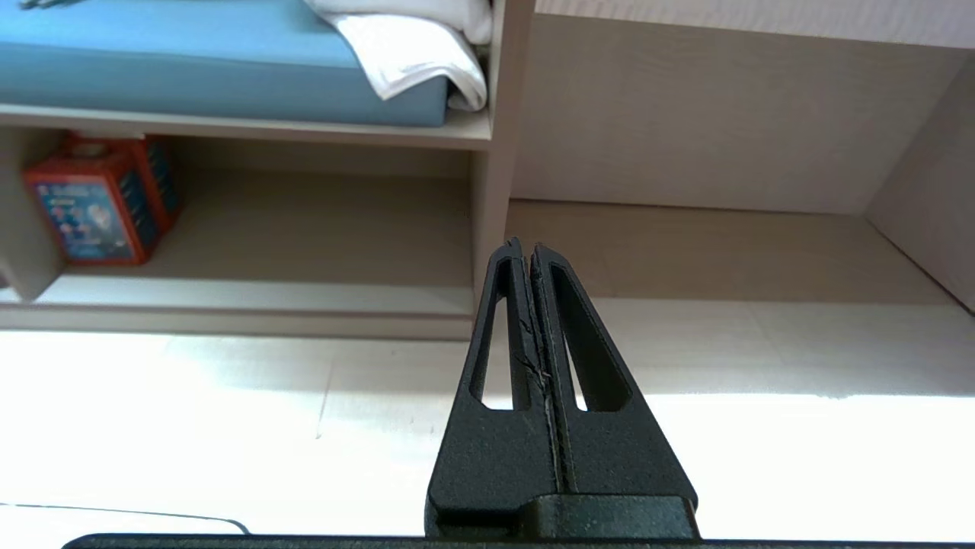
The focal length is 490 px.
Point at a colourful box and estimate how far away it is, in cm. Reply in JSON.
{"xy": [86, 187], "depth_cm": 82.5}
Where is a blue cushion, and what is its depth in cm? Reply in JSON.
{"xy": [208, 58], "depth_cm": 63.2}
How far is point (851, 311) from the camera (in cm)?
111.8
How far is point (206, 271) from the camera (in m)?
0.936
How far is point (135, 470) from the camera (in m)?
0.728
